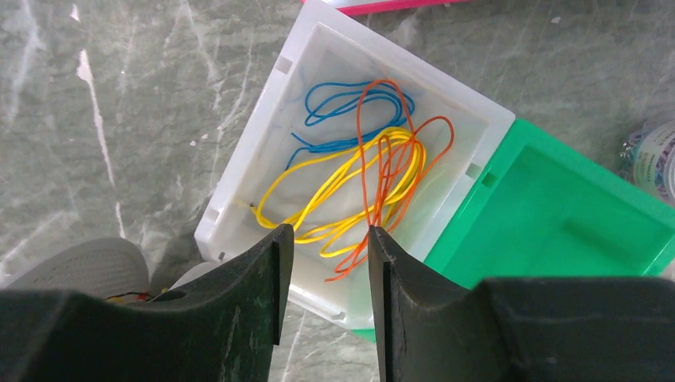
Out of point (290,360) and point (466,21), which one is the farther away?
Point (290,360)
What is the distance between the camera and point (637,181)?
238 mm
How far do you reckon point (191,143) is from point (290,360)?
200 mm
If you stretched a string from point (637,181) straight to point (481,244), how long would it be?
113 mm
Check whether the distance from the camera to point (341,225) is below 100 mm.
No
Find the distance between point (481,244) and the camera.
272 mm
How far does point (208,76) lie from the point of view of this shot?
249 mm
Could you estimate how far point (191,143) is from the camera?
260 mm
